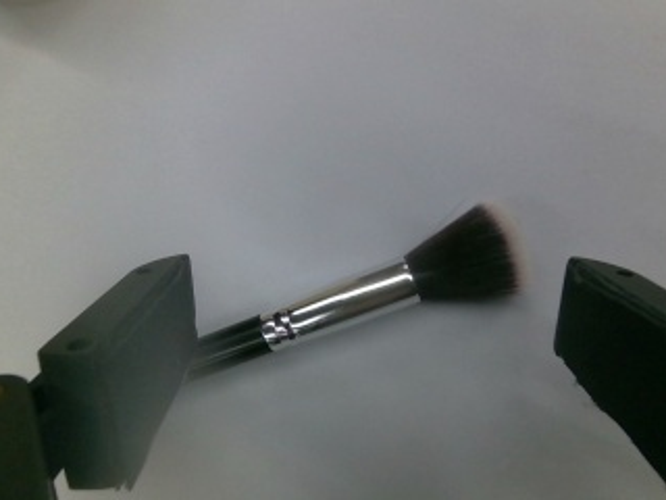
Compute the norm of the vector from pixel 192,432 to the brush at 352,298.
6.5 centimeters

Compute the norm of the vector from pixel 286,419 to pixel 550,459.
7.3 centimeters

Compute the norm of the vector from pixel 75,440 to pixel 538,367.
11.0 centimeters

